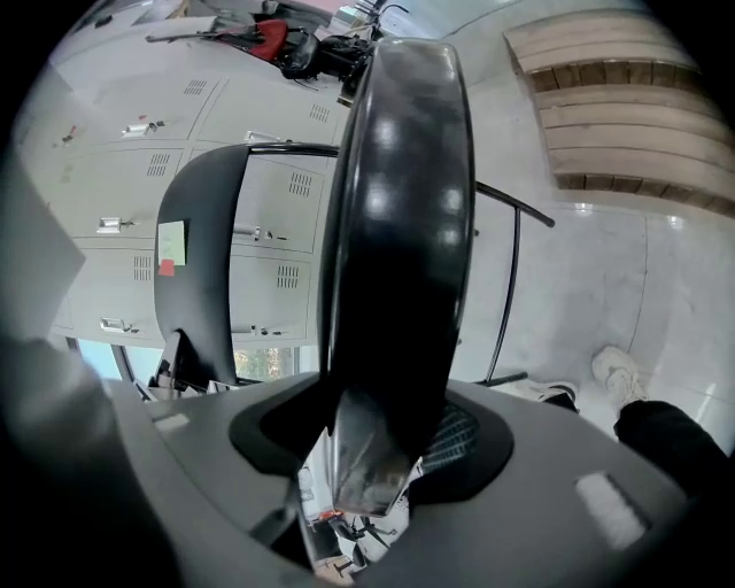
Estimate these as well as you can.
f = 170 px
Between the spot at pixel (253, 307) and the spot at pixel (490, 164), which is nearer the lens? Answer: the spot at pixel (253, 307)
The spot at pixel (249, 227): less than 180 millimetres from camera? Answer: no
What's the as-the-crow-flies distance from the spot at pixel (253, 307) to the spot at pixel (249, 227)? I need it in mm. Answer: 229 millimetres
